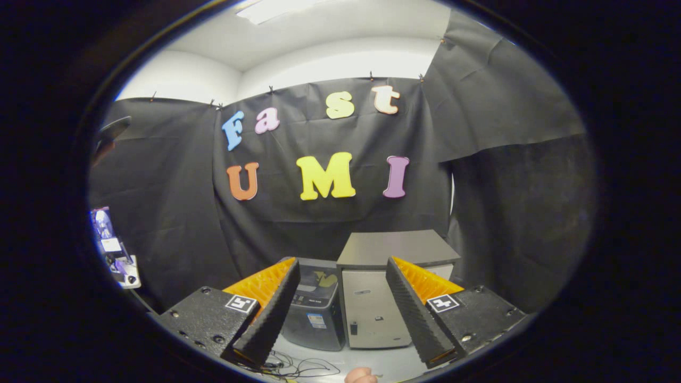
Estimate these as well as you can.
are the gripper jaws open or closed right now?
The gripper jaws are open.
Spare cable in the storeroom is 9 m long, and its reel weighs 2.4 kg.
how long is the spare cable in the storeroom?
9 m
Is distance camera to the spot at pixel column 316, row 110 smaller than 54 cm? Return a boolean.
false
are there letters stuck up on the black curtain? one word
Yes
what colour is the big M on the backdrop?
The M is yellow.
